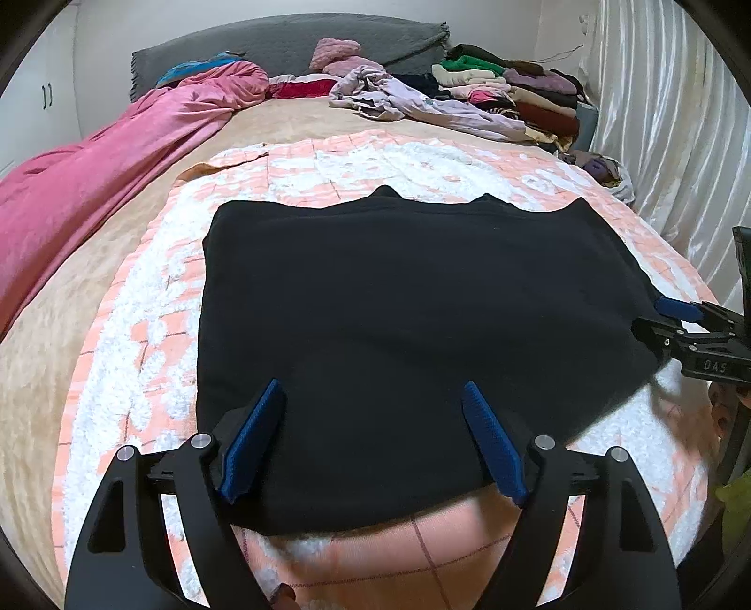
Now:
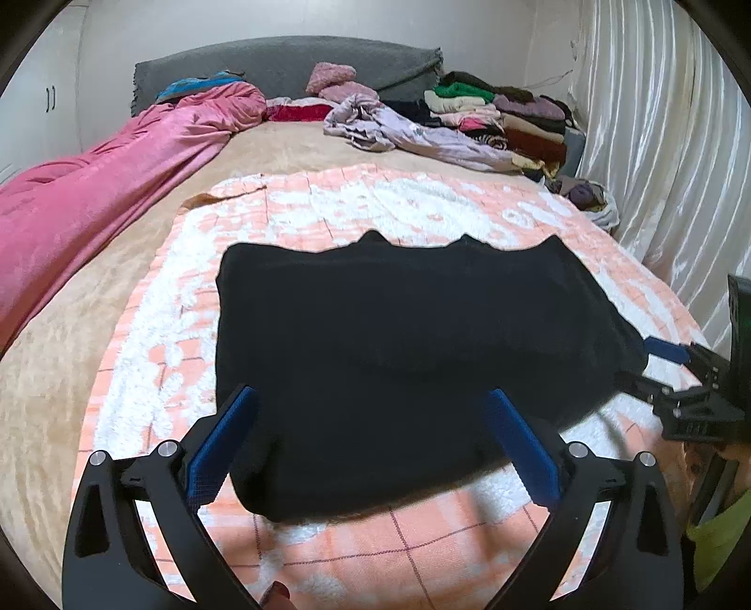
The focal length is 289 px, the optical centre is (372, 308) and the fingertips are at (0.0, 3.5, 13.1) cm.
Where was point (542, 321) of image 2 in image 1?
[578, 287]
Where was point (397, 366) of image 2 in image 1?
[418, 337]
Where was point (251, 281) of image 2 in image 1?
[243, 240]
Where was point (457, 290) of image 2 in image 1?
[484, 249]
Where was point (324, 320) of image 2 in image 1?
[328, 281]
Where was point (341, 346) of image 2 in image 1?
[350, 312]
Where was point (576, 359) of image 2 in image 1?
[612, 332]
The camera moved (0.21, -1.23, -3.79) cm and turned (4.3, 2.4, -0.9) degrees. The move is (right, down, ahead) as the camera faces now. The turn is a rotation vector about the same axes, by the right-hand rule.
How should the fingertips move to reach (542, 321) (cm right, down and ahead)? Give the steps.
Same point in image 1: (578, 287)
Lens distortion: too large to triangulate
Depth ≈ 24.8 cm
Right of the camera ≈ 16.6 cm
Down from the camera ≈ 1.2 cm
Offset = (right, down, depth) - fingertips = (16.6, 1.2, 24.8) - (0.0, 3.5, 13.1) = (16.6, -2.3, 11.7) cm
If I closed now, would that point be between the fingertips? no
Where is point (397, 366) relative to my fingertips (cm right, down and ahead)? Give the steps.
Same point in image 1: (418, 337)
Lens distortion: small
Without the rotation = (418, 337) rotated by (-4.3, -2.4, 0.9) degrees = (405, 360)
Parallax in x = 405 - 397 = 8 px, too small to triangulate
Depth ≈ 18.1 cm
Right of the camera = (x - centre x) * depth / focal length = (397 - 372) * 18.1 / 289 = 1.6 cm
Down from the camera = (y - centre y) * depth / focal length = (366 - 308) * 18.1 / 289 = 3.6 cm
Offset = (right, down, depth) - fingertips = (1.6, 3.6, 18.1) - (0.0, 3.5, 13.1) = (1.6, 0.1, 5.0) cm
If I closed now, would that point be between the fingertips? no
